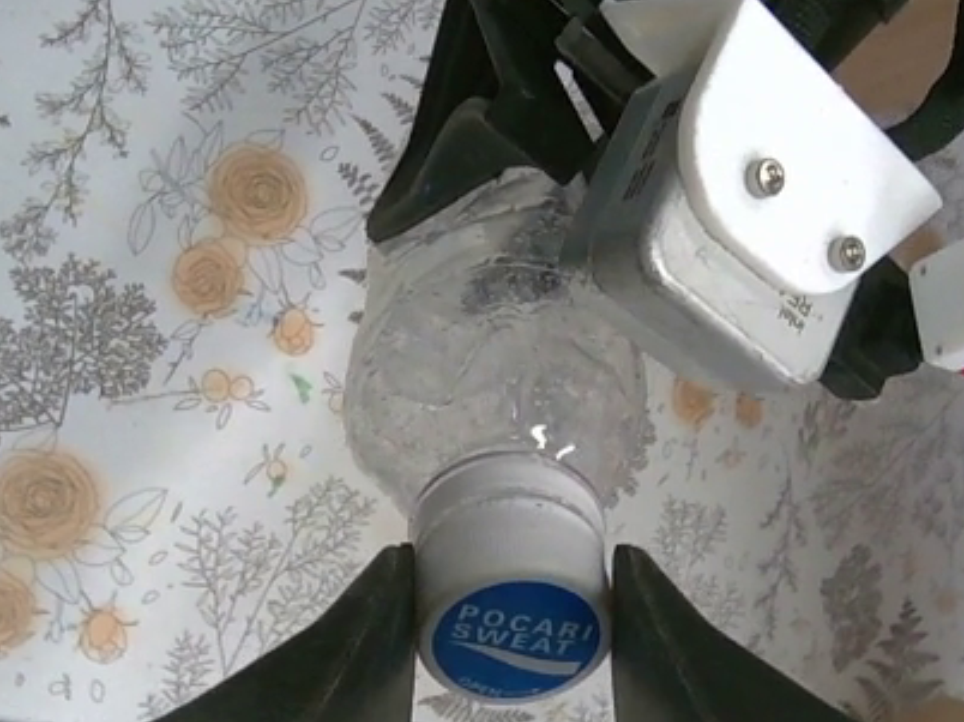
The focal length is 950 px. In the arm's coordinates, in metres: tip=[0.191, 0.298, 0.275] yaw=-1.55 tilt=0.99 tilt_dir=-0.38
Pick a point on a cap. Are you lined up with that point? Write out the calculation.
Cap: pixel (507, 533)
Where the gripper would land if lowered vertically: (517, 570)
Offset right in the image: about -0.007 m
Offset up in the image: about 0.007 m
Image right, in the arm's axes = (cos(yaw), sin(yaw)) = (cos(-1.55), sin(-1.55)) = (0.021, -1.000)
Image up, in the arm's axes = (-sin(yaw), cos(yaw)) = (1.000, 0.021)
Move = offset right * image right + offset up * image up = -0.007 * (0.021, -1.000) + 0.007 * (1.000, 0.021) = (0.007, 0.007) m
New position = tip + move = (0.191, 0.298) + (0.007, 0.007) = (0.198, 0.305) m
Length of the move = sqrt(0.007^2 + 0.007^2) = 0.010 m
Lined up (within 0.02 m)? 0.010 < 0.02, so yes
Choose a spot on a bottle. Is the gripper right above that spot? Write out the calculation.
Bottle: pixel (495, 396)
Where the gripper would land if lowered vertically: (517, 570)
Offset right in the image: about 0.005 m (measured in the arm's xy plane; from this camera angle, the point appears left of the landing spot)
Offset up in the image: about 0.029 m
Image right, in the arm's axes = (cos(yaw), sin(yaw)) = (cos(-1.55), sin(-1.55)) = (0.021, -1.000)
Image up, in the arm's axes = (-sin(yaw), cos(yaw)) = (1.000, 0.021)
Move = offset right * image right + offset up * image up = 0.005 * (0.021, -1.000) + 0.029 * (1.000, 0.021) = (0.029, -0.004) m
New position = tip + move = (0.191, 0.298) + (0.029, -0.004) = (0.220, 0.294) m
Length of the move = sqrt(0.029^2 + (-0.004)^2) = 0.029 m
Lined up (within 0.02 m)? 0.029 >= 0.02, so no
